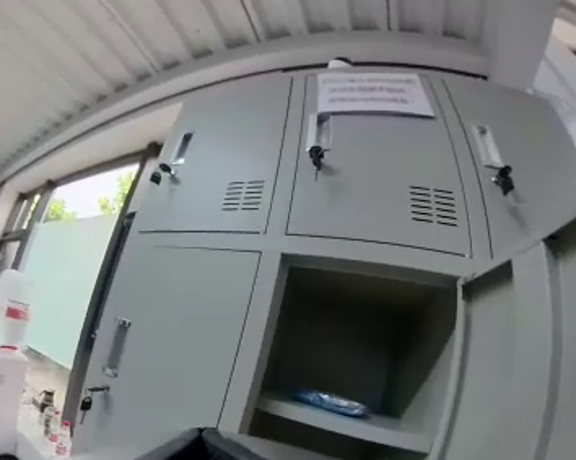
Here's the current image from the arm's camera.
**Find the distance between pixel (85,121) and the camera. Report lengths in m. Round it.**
1.60 meters

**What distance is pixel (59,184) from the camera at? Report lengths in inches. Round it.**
80 inches

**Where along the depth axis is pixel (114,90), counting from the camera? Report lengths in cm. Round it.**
165 centimeters

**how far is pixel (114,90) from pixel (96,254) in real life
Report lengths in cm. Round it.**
135 centimeters

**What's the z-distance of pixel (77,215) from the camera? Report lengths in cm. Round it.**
171 centimeters

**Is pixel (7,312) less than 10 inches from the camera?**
no

